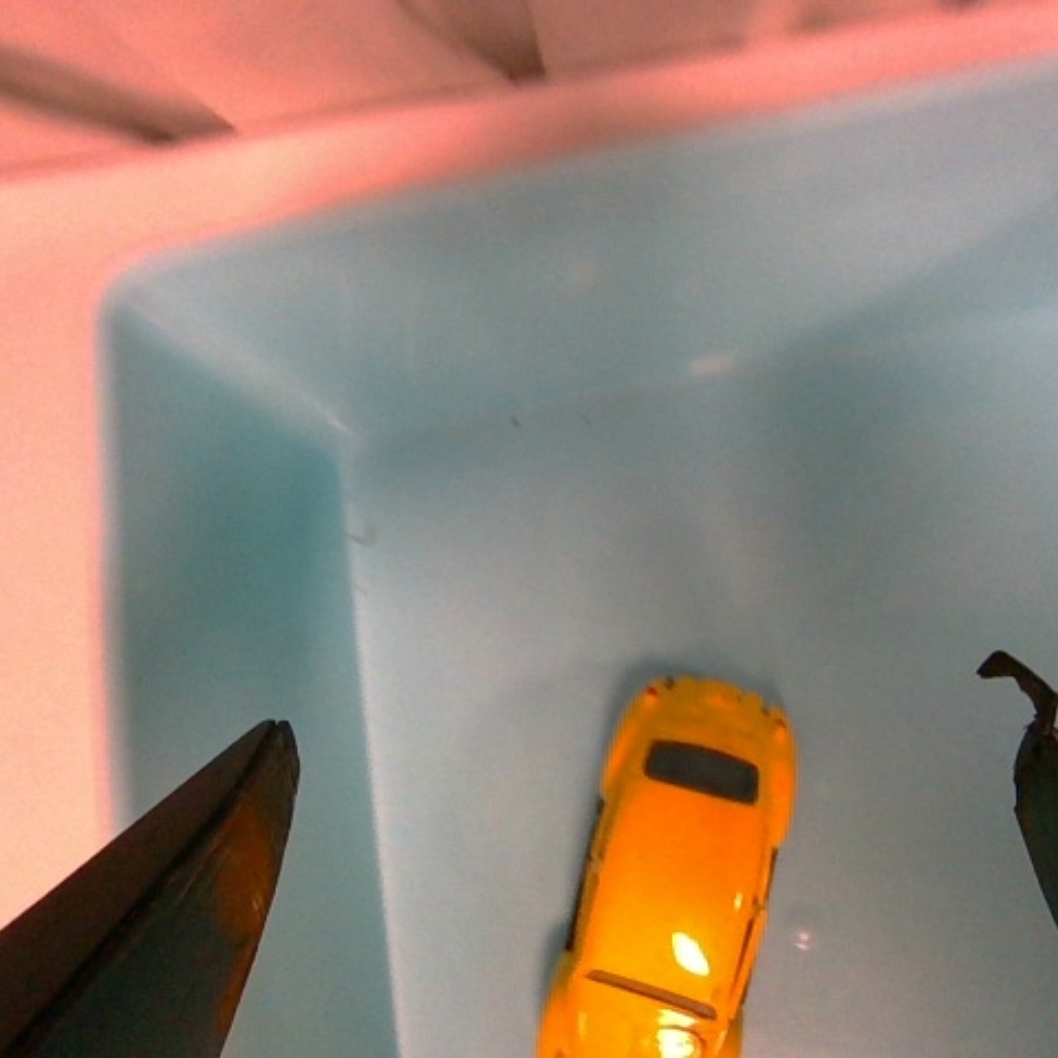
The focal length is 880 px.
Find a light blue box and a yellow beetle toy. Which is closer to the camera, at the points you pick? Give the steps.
Light blue box: at (735, 375), depth ≈ 24.9 cm
Yellow beetle toy: at (673, 871), depth ≈ 19.6 cm
Compare the depths: 19.6 < 24.9
Closer: yellow beetle toy
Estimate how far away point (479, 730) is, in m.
0.238
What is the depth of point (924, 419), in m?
0.241
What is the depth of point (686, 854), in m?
0.197
